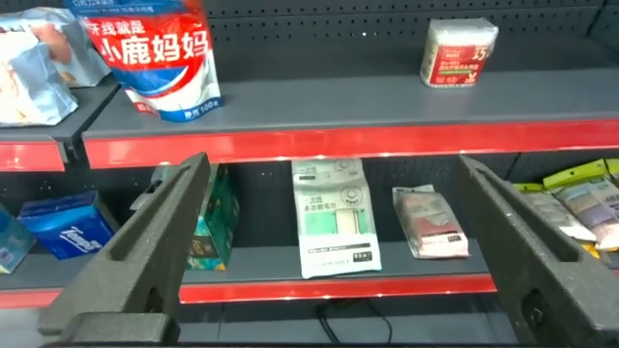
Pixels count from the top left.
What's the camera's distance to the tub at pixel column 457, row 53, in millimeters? Maybe 451 millimeters.
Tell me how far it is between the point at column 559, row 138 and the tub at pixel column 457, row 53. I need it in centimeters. It comes to 17.5 centimeters.
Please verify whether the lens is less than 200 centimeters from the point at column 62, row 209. yes
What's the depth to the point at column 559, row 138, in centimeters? It's 41.2 centimeters away.
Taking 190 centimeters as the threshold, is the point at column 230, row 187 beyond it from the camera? no
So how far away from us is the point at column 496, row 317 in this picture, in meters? Its depth is about 1.027 meters.
